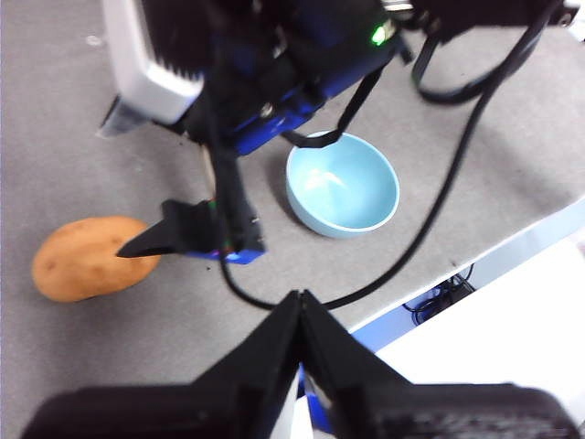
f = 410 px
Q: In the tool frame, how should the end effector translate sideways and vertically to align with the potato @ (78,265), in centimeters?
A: 16.5 cm to the left, 6.9 cm down
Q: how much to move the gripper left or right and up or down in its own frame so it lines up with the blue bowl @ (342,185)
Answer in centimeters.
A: 4.8 cm to the right, 5.7 cm down
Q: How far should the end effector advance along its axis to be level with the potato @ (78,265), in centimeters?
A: 17.3 cm
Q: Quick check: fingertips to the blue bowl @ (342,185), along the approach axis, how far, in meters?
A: 0.351 m
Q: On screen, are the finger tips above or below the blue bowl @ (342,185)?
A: below
